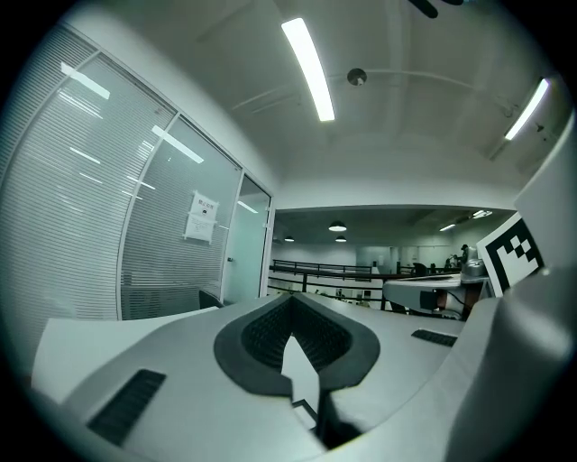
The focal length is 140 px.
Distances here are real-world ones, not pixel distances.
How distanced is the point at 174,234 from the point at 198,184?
597 mm

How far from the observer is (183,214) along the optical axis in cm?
117.0

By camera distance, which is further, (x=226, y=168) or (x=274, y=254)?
(x=274, y=254)

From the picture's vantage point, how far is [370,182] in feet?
7.666

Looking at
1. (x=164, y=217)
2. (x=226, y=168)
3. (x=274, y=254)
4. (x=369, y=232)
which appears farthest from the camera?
(x=274, y=254)

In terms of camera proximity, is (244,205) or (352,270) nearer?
(244,205)

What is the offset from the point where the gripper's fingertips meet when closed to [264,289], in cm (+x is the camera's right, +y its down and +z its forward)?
(-50.6, 113.9, 241.2)

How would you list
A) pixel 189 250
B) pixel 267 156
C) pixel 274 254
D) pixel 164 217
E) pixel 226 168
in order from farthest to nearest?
1. pixel 274 254
2. pixel 267 156
3. pixel 226 168
4. pixel 189 250
5. pixel 164 217

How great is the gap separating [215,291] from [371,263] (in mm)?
7726

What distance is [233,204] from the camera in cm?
182.1

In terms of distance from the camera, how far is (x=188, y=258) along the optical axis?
1.220 m

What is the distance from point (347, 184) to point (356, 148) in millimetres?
979

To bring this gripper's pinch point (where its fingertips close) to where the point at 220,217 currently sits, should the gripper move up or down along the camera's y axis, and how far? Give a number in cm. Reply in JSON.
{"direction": "up", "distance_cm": 19.9}

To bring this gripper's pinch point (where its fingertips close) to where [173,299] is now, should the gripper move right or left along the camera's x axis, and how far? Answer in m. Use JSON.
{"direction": "left", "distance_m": 1.153}

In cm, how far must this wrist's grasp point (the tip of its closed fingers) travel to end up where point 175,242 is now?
149.1

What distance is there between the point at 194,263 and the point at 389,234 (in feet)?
26.304

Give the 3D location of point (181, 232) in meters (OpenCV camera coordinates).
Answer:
(-1.080, 0.038, 1.153)

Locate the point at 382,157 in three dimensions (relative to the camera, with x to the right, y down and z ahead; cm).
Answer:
(193.3, -148.5, 233.8)

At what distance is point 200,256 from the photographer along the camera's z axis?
1355 mm

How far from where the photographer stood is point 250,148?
210.0cm

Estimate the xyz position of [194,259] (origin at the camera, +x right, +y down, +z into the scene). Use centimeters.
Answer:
(-103.3, 33.4, 128.0)

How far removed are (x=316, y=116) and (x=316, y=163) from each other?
99.5 centimetres

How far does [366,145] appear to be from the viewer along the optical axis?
253.3 centimetres

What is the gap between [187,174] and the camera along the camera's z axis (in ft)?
3.833

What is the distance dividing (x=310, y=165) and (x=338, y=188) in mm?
889

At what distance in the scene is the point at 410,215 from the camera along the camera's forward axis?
507.1 cm

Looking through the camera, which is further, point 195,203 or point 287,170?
point 287,170
